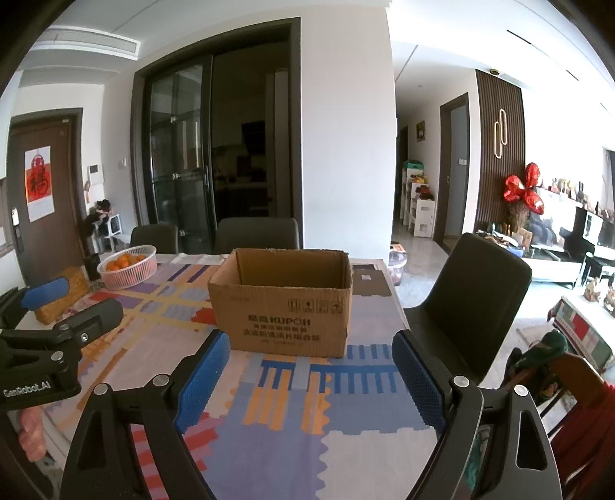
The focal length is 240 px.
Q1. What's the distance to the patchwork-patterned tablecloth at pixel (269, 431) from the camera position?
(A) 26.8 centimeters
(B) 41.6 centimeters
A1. (A)

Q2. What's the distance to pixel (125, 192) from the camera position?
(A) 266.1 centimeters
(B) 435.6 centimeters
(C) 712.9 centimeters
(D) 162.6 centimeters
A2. (D)

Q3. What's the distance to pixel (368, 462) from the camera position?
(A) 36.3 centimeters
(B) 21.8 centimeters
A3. (B)

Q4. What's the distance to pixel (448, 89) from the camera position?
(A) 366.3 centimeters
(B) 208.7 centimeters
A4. (B)

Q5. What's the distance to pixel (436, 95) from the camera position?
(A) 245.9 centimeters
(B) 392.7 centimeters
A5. (A)

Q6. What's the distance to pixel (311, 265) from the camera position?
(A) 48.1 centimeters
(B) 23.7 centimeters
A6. (A)

